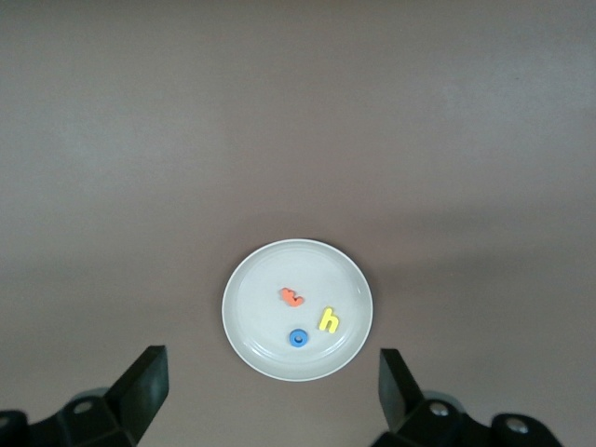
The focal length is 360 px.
Seen from the camera, point (44, 65) lies at a depth of 44.0 cm.
Relative to the camera, point (511, 114) sits at a depth of 45.5 cm.
In this image, the depth of point (223, 151) is roughly 45.9 cm.
The camera is separated from point (578, 37) by 44.2 cm.
Judging by eye, point (247, 101) is 44.9 cm from the camera.
